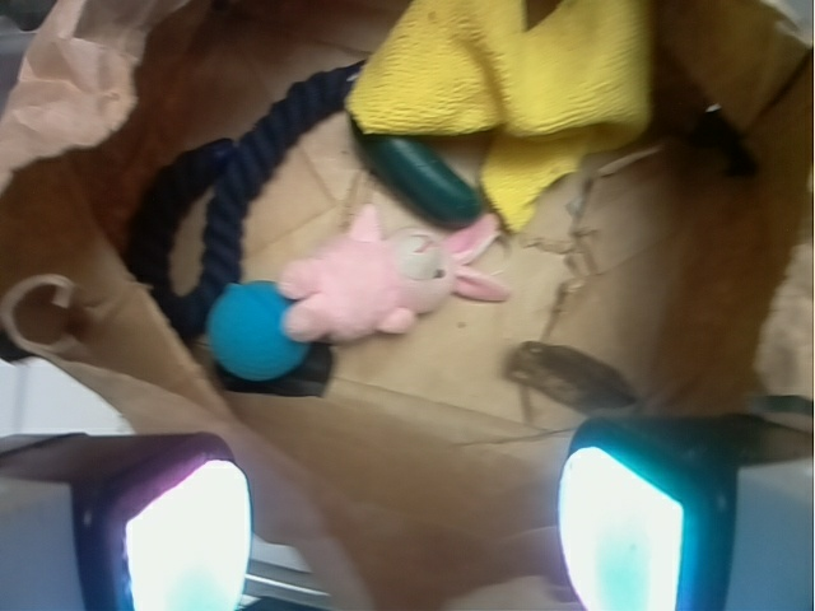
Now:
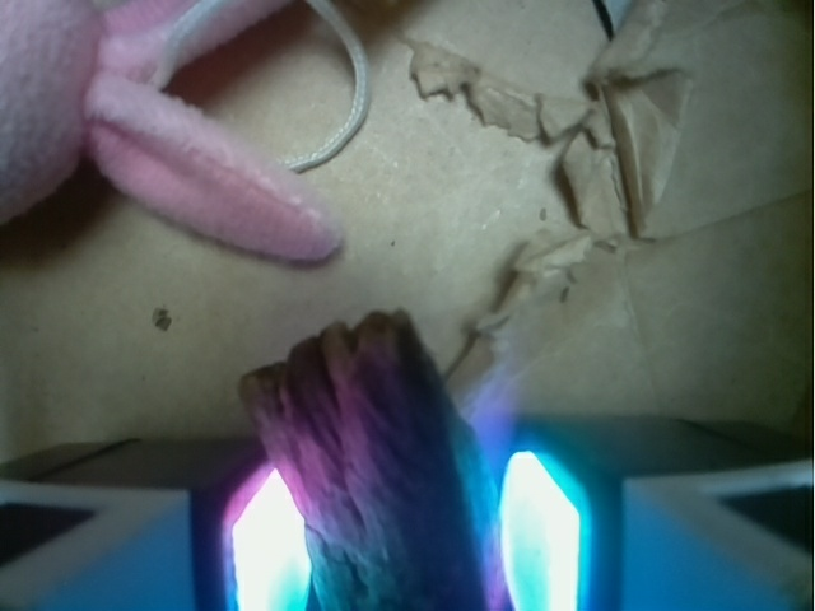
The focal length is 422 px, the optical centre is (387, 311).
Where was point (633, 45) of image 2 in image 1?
[583, 220]
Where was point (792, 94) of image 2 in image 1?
[641, 215]
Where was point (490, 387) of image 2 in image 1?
[562, 326]
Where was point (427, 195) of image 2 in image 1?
[532, 275]
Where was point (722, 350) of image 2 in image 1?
[632, 301]
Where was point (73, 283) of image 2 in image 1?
[436, 320]
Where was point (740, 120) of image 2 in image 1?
[622, 231]
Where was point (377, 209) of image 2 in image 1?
[519, 282]
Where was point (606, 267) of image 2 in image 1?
[588, 284]
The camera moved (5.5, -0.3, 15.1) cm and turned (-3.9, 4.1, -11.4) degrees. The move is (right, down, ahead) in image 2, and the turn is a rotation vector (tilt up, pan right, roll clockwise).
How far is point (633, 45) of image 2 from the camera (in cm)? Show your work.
Match in image 1: (583, 220)
Lens distortion: too large to triangulate
Estimated depth: about 5.5 cm
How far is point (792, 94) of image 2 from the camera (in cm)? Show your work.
Match in image 1: (641, 215)
Lens distortion: too large to triangulate
Estimated depth: about 5.7 cm
